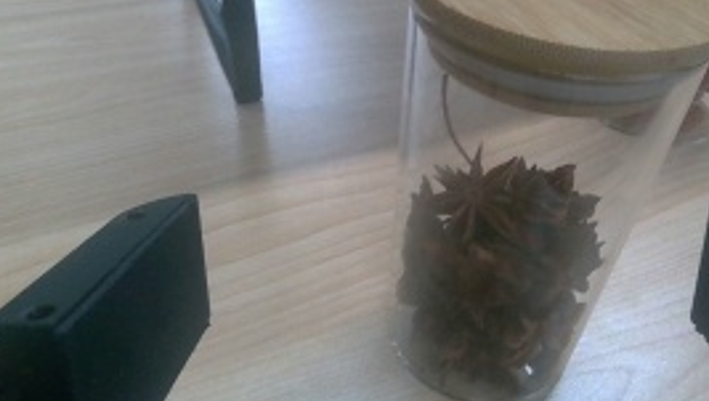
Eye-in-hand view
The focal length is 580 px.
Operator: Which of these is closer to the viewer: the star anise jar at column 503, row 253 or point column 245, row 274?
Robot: The star anise jar at column 503, row 253
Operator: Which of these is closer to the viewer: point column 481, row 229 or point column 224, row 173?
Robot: Point column 481, row 229
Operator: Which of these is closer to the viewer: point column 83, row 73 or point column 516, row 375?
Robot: Point column 516, row 375
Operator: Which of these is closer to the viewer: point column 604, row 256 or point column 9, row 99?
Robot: Point column 604, row 256
